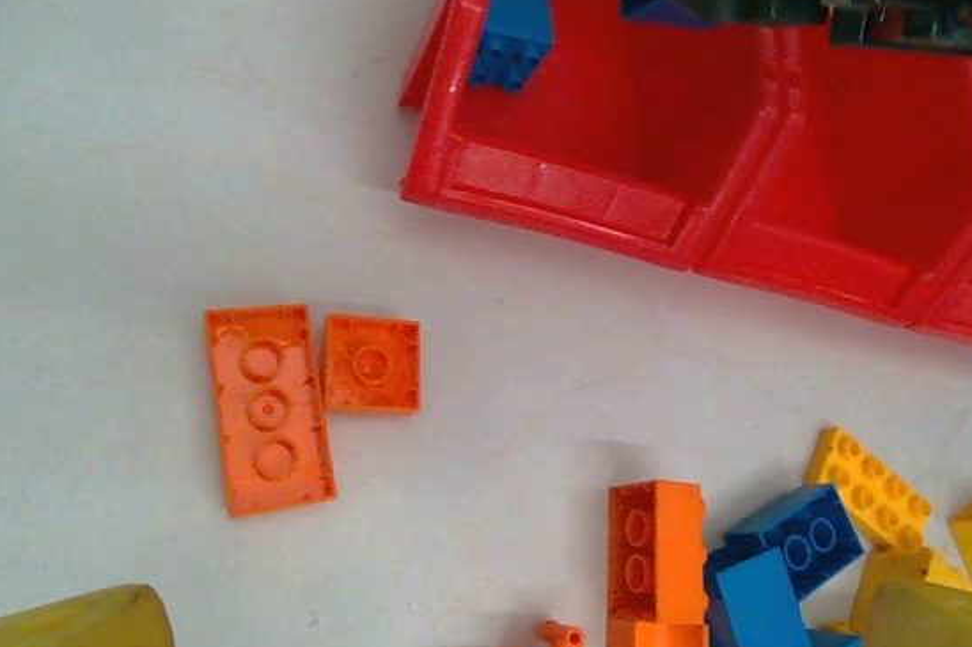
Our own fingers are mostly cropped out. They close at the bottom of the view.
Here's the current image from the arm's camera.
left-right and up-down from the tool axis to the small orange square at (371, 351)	Left: 4.8cm / down: 2.8cm
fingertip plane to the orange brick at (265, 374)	12.4cm
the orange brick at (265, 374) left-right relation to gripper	Left
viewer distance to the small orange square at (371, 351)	23.6cm
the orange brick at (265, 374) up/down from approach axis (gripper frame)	Down: 2.6cm
